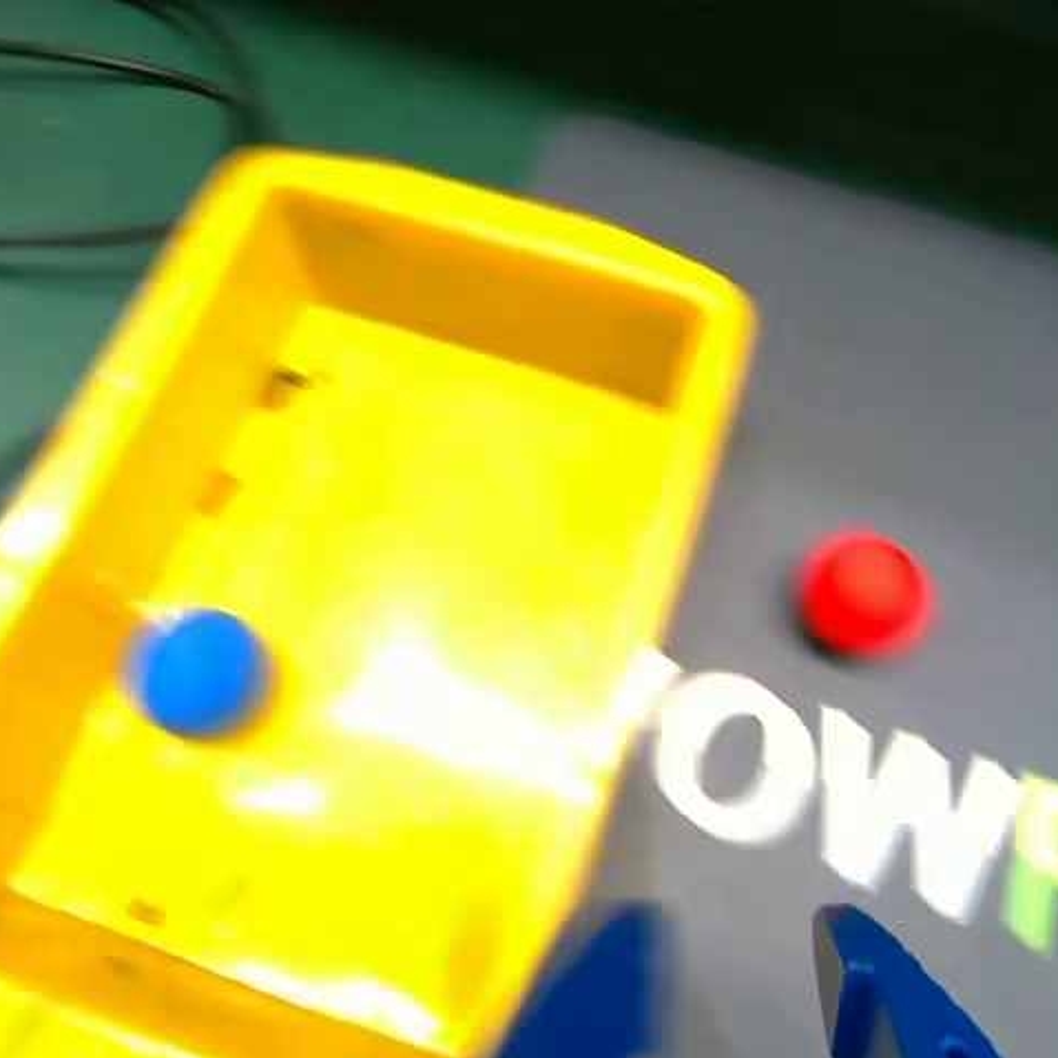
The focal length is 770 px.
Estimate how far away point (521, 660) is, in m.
0.22
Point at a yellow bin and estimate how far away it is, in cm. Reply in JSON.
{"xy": [707, 390], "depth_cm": 20.3}
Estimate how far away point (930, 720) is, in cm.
21.7
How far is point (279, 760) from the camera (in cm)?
21.1
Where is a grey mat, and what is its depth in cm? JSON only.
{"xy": [1034, 377], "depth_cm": 25.6}
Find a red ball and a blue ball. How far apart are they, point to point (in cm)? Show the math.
Red ball: at (864, 594), depth ~ 20.7 cm
Blue ball: at (198, 671), depth ~ 19.8 cm
Difference across the image ~ 17.6 cm
Depth difference = 20.7 - 19.8 = 0.9 cm
Distance = sqrt(difference across the image**2 + depth difference**2) = sqrt(17.6**2 + 0.9**2) = 17.6 cm
